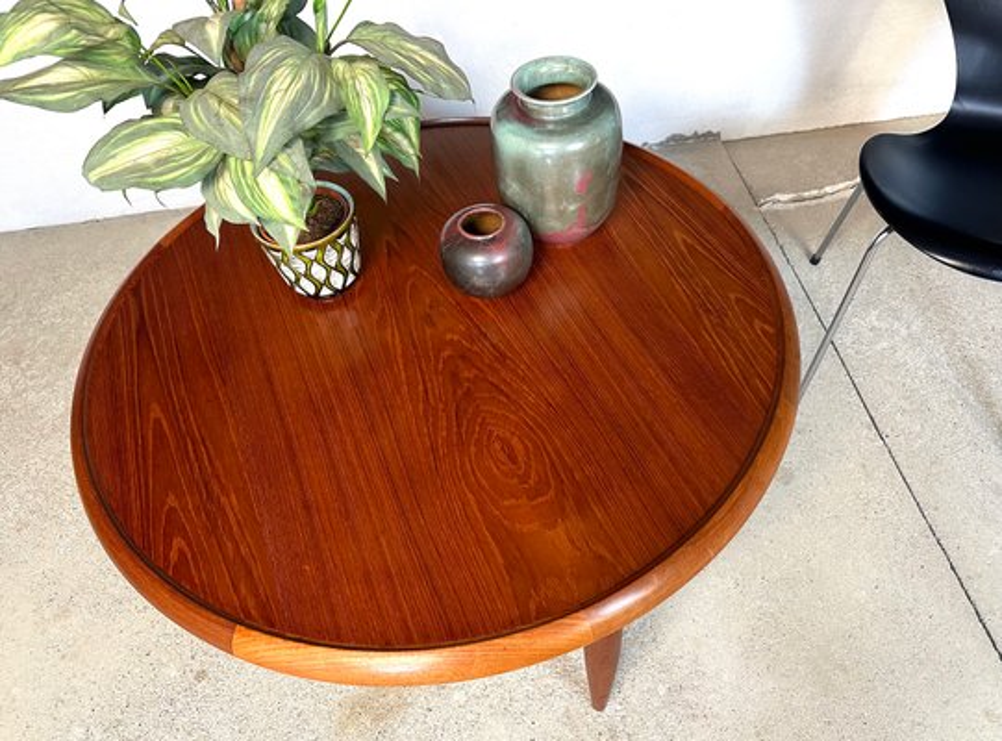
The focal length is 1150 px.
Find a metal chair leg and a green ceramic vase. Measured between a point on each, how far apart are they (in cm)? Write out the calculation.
Metal chair leg: at (843, 308), depth: about 189.0 cm
Green ceramic vase: at (558, 149), depth: about 143.6 cm
Gap in the image plane: about 52.0 cm
Depth gap = 189.0 - 143.6 = 45.4 cm
Distance = sqrt(gap in the image plane^2 + depth gap^2) = sqrt(52.0^2 + 45.4^2) = 69.0 cm
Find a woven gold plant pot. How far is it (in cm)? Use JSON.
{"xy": [321, 254], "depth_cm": 146.9}
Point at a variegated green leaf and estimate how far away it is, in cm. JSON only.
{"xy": [149, 156], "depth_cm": 125.4}
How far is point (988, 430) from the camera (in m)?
2.00
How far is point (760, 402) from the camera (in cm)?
139.1
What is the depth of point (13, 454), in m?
2.11
